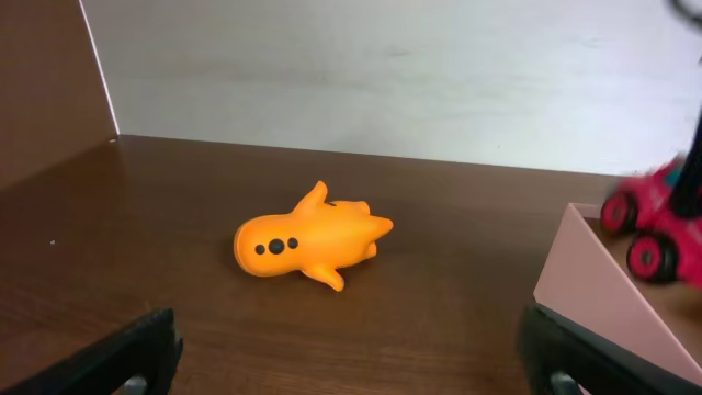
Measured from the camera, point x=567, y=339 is 7.5 centimeters away.
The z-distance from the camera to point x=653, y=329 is 18.3 centimeters.
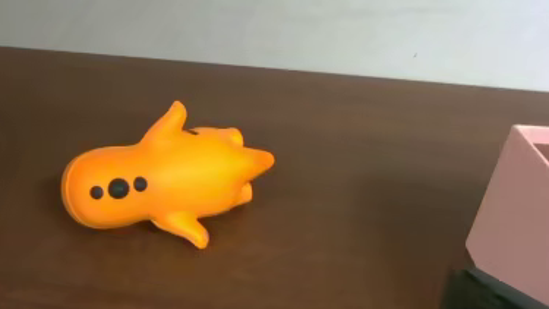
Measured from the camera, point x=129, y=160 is 31.6 centimeters away.
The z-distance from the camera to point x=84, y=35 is 60.4 centimeters.
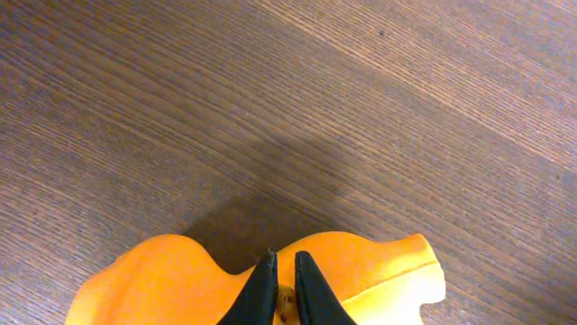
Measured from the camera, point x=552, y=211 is 18.9 centimeters away.
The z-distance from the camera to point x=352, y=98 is 18.8 centimeters.
